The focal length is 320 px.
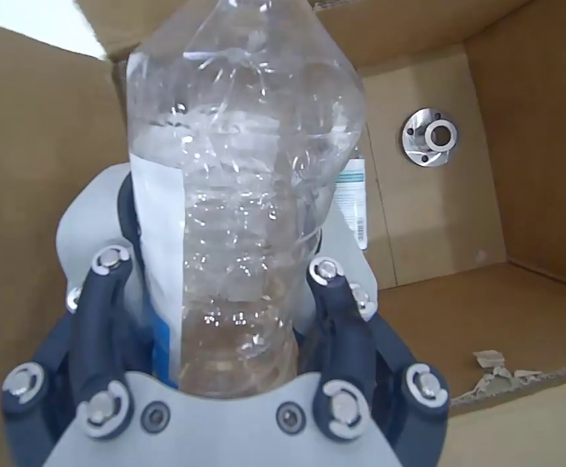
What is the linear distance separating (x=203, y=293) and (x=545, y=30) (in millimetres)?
306

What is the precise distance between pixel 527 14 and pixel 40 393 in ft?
1.164

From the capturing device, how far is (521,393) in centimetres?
19.6

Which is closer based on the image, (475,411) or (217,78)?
(217,78)

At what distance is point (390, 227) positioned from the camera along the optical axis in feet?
1.122

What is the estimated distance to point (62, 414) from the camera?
65 millimetres

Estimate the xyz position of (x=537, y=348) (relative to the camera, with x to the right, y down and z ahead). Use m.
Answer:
(0.159, 0.072, 0.225)

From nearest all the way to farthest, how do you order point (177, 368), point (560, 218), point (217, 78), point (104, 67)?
point (217, 78)
point (177, 368)
point (104, 67)
point (560, 218)

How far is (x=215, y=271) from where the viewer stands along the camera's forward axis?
8.1 centimetres

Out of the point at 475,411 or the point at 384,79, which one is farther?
the point at 384,79

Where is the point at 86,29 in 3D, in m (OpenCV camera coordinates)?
(-0.199, -0.209, 0.272)

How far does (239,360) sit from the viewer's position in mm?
91

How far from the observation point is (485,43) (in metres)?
0.287

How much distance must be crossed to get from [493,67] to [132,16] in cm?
30.8

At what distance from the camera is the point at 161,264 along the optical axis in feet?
0.271

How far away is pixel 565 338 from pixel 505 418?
77 millimetres

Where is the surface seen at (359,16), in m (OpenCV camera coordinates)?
(0.047, -0.129, 0.183)

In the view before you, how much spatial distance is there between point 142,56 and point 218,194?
3.9 cm

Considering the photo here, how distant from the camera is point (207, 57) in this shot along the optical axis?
66 millimetres

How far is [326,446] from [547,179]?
32.2 centimetres

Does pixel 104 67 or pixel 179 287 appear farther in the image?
pixel 104 67

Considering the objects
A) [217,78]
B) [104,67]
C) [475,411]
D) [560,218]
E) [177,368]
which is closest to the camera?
[217,78]

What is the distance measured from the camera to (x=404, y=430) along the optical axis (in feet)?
0.239
